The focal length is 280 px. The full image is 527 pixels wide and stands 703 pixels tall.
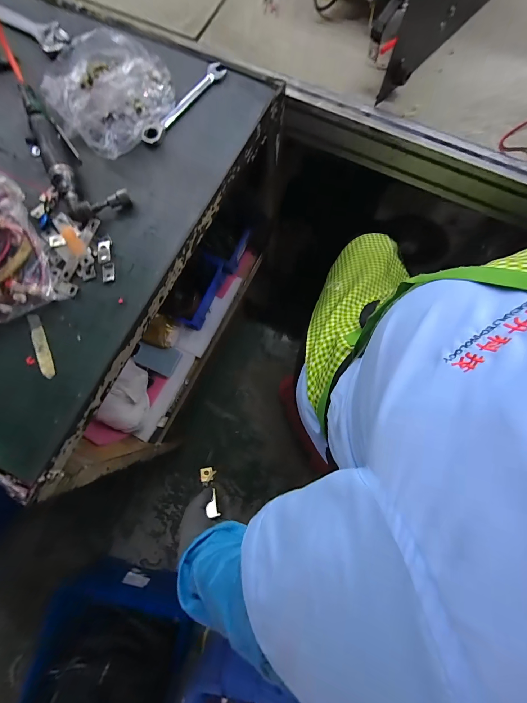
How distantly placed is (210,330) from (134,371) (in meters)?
0.239

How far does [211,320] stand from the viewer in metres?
0.863

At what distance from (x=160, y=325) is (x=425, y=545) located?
76.6 cm

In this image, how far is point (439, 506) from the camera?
0.106m

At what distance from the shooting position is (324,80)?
530 mm

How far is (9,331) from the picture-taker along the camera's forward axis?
1.428 ft

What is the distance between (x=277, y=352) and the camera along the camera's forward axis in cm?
117.3

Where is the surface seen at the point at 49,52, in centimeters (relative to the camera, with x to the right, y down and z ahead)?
(-40.4, -56.5, 53.5)

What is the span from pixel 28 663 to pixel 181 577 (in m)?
0.894

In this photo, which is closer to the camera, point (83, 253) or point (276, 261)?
point (83, 253)

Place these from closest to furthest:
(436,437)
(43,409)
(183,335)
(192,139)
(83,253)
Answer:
(436,437)
(43,409)
(83,253)
(192,139)
(183,335)

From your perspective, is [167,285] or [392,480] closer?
[392,480]

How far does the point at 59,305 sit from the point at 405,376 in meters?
0.495

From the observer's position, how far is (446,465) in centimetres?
11.4

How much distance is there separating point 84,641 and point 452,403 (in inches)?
46.63

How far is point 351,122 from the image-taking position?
51.6 centimetres

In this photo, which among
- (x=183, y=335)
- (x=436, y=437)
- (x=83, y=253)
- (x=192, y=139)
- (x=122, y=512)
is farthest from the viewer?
(x=122, y=512)

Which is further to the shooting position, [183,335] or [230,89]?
[183,335]

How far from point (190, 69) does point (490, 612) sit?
80.7cm

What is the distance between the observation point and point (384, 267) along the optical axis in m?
0.583

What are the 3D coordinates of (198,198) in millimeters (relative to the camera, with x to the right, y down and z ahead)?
(-114, -271, 502)

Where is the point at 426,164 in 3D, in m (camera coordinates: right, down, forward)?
(0.296, -0.341, 0.518)

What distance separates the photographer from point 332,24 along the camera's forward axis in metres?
0.542
